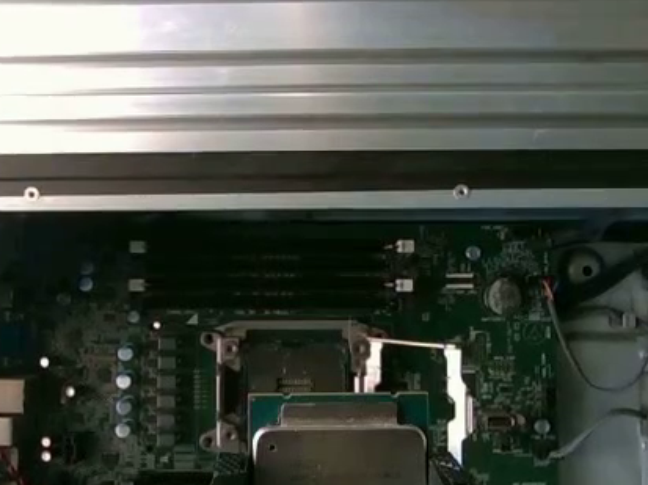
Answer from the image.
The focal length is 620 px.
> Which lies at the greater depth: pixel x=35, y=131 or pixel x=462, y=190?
pixel x=35, y=131
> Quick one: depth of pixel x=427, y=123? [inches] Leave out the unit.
14.7
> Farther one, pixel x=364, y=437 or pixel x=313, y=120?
pixel x=313, y=120
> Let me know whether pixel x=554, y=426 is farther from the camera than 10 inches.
yes
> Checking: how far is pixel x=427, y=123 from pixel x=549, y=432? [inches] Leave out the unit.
7.4
